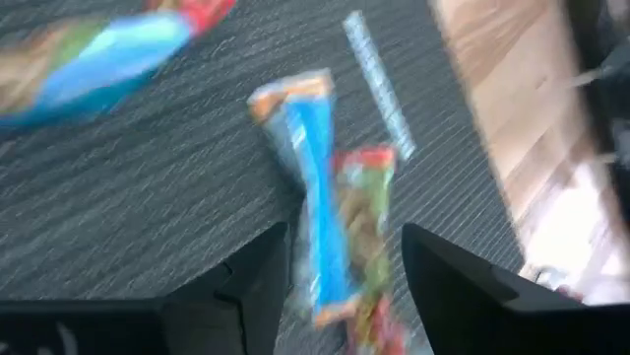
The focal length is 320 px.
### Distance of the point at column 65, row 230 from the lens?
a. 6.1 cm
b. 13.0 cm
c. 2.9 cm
b. 13.0 cm

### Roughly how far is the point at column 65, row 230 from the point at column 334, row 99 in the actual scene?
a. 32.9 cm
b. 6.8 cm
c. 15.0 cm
c. 15.0 cm

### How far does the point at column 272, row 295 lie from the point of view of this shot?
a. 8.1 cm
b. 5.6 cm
a. 8.1 cm

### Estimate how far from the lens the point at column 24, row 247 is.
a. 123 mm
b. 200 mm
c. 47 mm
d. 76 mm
a. 123 mm

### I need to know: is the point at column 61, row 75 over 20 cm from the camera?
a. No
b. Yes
a. No

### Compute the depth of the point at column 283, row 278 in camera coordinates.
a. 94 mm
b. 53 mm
a. 94 mm

